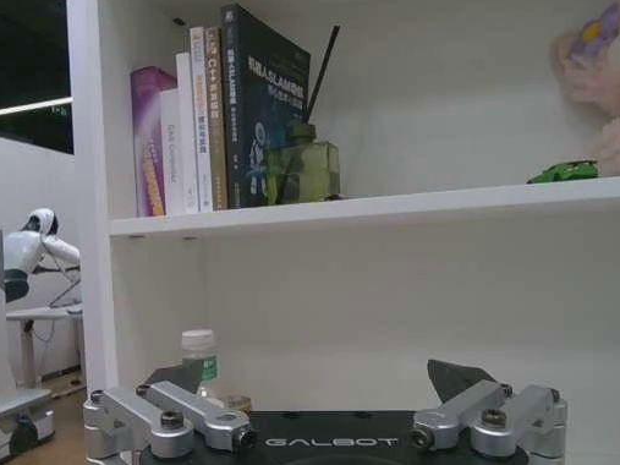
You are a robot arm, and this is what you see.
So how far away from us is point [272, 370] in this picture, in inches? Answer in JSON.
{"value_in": 30.1}
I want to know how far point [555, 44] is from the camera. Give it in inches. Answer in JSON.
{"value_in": 26.5}
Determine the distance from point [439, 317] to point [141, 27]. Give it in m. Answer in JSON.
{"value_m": 0.588}
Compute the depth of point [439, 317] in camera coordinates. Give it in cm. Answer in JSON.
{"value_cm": 70.7}
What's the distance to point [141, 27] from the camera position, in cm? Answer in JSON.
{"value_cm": 67.7}
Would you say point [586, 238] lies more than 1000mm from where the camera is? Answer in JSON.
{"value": false}
